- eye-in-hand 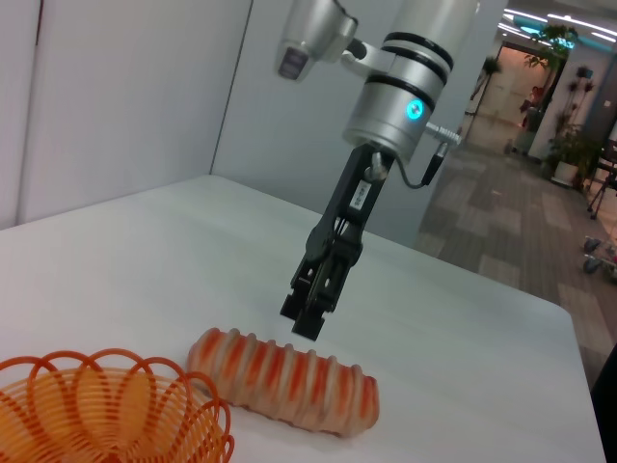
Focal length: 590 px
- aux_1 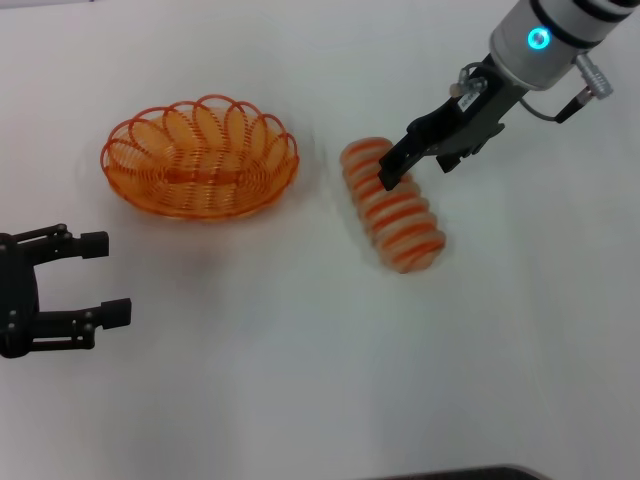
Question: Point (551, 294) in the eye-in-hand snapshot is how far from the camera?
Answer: 2851 millimetres

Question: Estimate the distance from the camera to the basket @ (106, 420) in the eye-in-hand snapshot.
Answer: 346 millimetres

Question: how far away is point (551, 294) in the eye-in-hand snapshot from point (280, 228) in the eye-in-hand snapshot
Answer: 2421 millimetres

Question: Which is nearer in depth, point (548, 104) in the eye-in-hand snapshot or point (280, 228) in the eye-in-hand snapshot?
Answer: point (280, 228) in the eye-in-hand snapshot

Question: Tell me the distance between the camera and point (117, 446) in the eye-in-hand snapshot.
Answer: 335 millimetres

